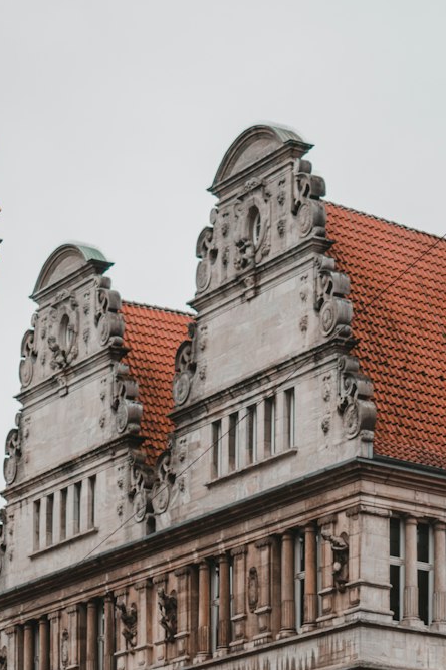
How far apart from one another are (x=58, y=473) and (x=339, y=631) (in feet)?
40.8

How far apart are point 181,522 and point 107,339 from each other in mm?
5851

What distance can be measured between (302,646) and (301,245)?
26.8ft

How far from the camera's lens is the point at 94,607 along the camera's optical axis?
190 ft

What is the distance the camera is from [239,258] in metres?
54.8

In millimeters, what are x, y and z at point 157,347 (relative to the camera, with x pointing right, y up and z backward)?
(-1516, -279, -60626)

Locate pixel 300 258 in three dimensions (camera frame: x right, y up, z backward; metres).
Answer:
(1.57, 1.54, -52.89)

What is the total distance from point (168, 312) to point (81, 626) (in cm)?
841

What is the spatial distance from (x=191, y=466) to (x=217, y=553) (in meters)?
2.25

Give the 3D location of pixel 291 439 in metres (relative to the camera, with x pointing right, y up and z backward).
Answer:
(1.36, -2.07, -51.98)

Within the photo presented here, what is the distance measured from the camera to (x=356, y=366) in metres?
50.5

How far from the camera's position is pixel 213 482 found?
54.3m

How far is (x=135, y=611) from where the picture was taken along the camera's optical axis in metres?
56.3

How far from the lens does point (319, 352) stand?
5138cm

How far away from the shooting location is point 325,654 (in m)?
49.6

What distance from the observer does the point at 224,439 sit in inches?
2137

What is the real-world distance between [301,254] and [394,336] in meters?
2.48

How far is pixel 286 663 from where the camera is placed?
50.8 metres
